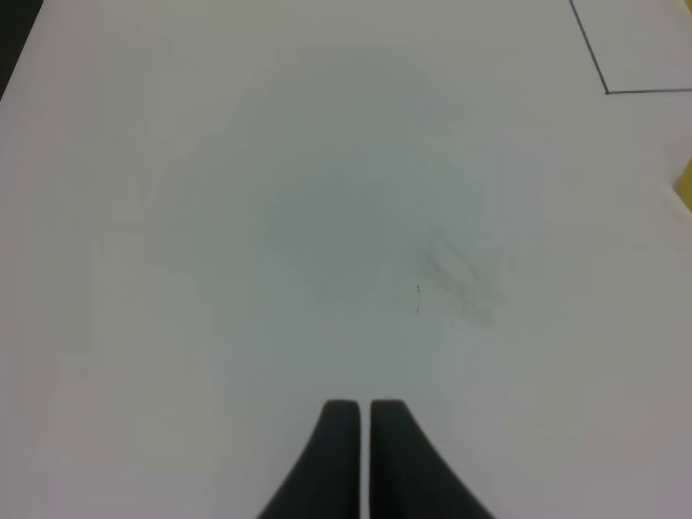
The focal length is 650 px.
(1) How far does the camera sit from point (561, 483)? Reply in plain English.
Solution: It's roughly 348 mm from the lens.
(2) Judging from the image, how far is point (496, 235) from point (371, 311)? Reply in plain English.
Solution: It's about 103 mm.
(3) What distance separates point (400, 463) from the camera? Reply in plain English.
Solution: I'd say 92 mm.
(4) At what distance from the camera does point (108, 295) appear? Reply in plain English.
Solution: Roughly 406 mm.
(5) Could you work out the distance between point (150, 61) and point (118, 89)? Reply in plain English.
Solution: Approximately 38 mm.
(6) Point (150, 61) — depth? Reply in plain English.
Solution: That's 530 mm.
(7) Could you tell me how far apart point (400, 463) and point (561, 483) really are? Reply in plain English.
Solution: Looks like 289 mm.
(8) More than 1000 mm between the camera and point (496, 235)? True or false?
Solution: False
